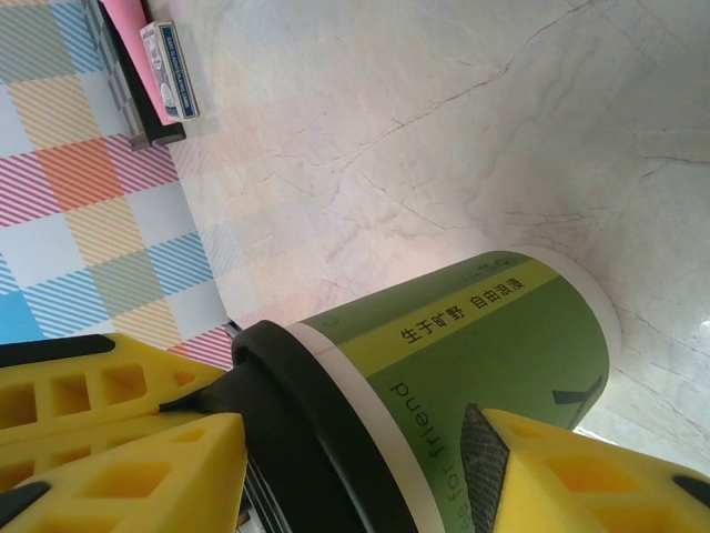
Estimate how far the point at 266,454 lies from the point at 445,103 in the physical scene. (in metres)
0.144m.

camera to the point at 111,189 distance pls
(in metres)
0.654m.

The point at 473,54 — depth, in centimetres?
15.4cm.

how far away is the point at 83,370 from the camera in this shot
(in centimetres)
11.2cm.

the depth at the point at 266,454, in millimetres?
89mm.

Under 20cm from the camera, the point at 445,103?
Yes.

